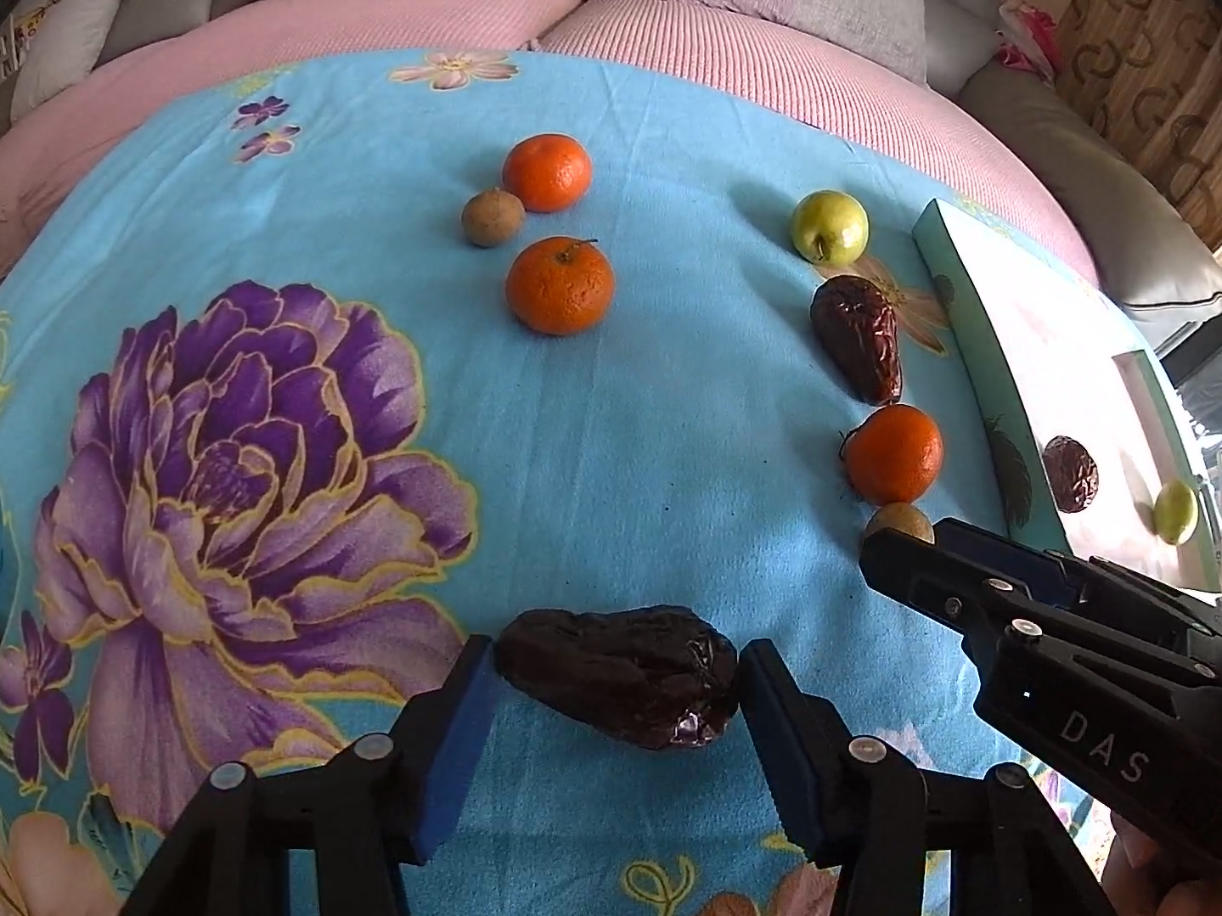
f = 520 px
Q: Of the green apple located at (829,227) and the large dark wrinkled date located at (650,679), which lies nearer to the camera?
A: the large dark wrinkled date
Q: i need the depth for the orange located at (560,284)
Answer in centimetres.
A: roughly 15 centimetres
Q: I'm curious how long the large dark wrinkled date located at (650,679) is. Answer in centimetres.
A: roughly 5 centimetres
